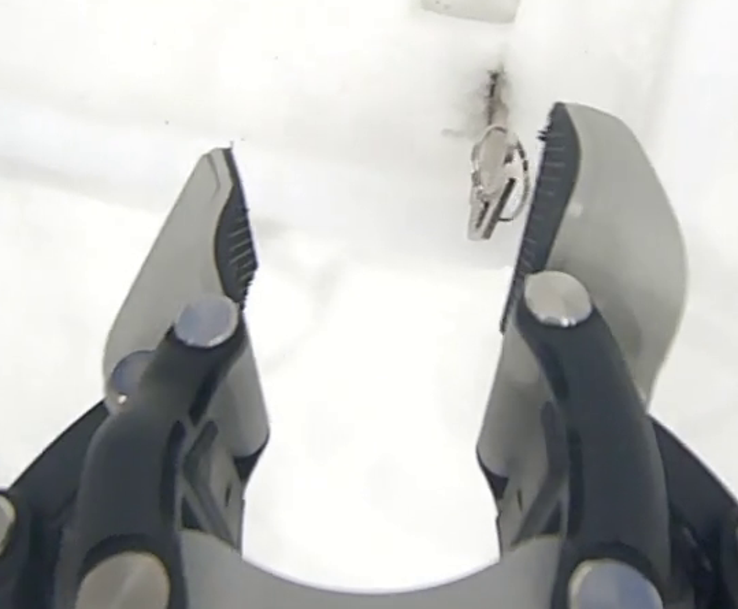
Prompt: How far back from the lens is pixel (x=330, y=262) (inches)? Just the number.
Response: 9

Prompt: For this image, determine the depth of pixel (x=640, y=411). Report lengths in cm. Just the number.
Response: 8

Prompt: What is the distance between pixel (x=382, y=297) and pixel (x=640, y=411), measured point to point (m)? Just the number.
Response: 0.14

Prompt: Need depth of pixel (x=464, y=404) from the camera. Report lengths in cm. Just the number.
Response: 23

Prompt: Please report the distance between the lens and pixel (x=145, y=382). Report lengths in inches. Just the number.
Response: 3

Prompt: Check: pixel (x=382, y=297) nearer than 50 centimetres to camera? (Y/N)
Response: Y

